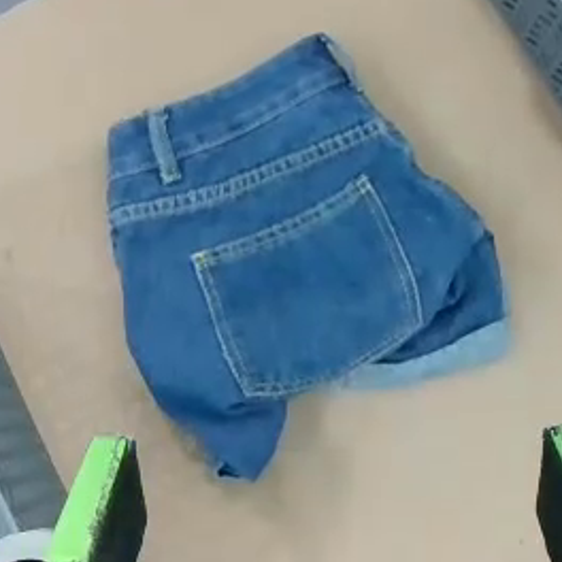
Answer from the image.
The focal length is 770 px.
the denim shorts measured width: 23 cm
